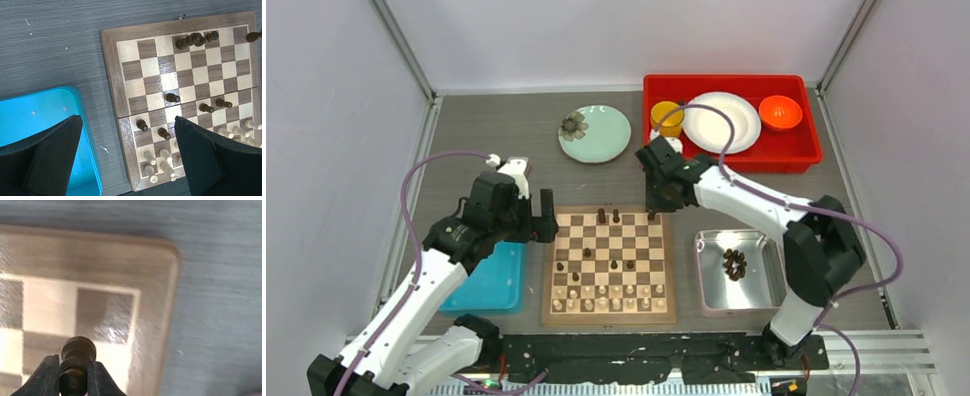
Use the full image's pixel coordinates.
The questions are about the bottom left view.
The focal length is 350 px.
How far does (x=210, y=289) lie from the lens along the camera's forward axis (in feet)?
0.706

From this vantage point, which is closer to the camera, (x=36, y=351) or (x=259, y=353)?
(x=36, y=351)

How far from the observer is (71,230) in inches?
8.06

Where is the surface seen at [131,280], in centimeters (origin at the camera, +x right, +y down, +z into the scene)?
(0.0, -0.9, 18.9)

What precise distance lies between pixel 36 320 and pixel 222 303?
110mm

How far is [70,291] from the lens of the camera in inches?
7.53

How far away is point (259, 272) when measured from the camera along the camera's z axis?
212 millimetres

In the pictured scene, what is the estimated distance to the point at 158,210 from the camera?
0.202 meters

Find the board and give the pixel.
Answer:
(59, 243)

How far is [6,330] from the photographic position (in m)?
0.199

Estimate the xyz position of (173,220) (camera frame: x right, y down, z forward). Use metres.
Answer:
(0.023, -0.043, 0.204)

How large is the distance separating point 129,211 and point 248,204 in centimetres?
6.3

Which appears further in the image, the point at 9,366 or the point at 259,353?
the point at 259,353

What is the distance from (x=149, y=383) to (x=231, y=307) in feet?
0.216

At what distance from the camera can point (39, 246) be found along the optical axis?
18.5 cm

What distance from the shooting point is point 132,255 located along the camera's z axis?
7.29 inches

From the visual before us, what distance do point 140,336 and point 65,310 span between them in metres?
0.044
